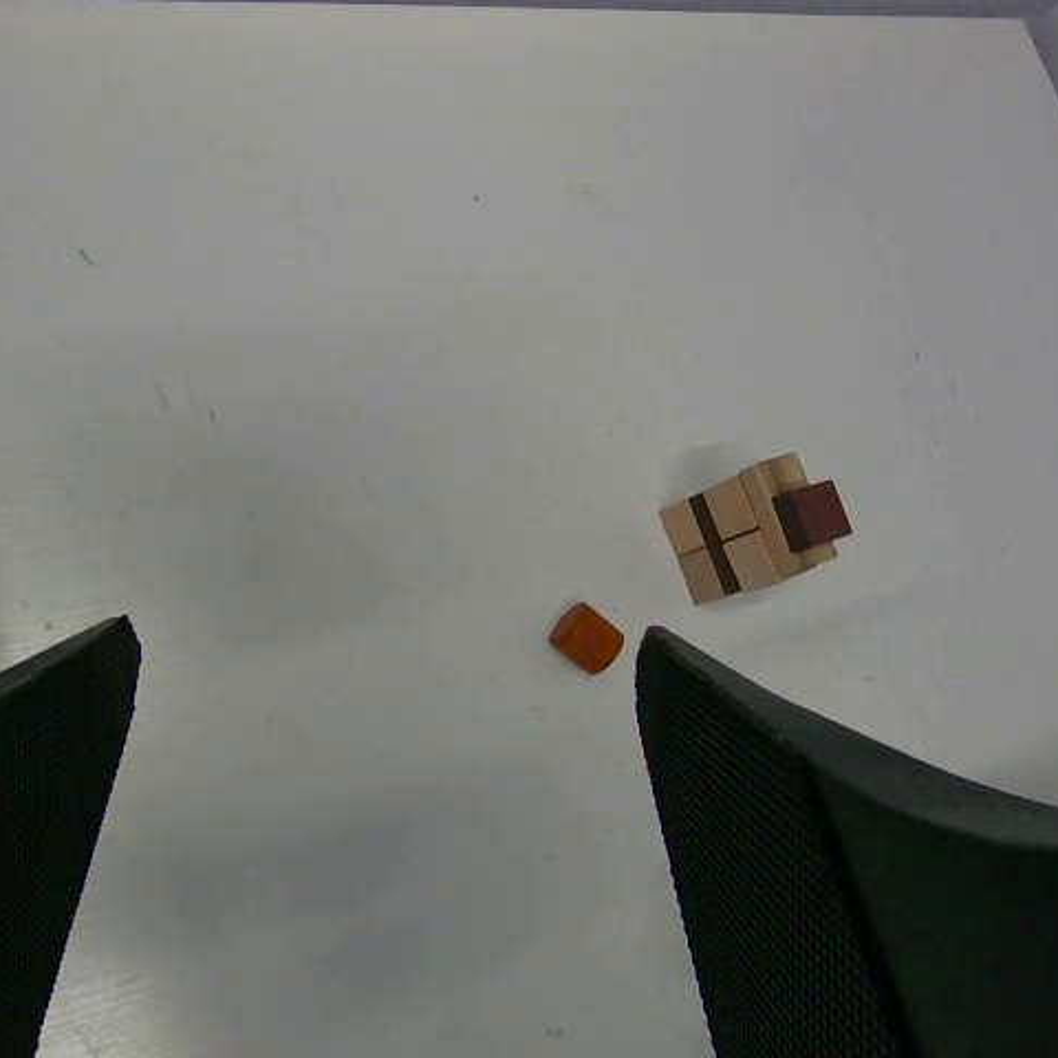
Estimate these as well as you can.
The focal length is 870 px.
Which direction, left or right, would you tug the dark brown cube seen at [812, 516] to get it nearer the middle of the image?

left

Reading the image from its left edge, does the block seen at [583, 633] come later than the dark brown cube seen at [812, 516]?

no

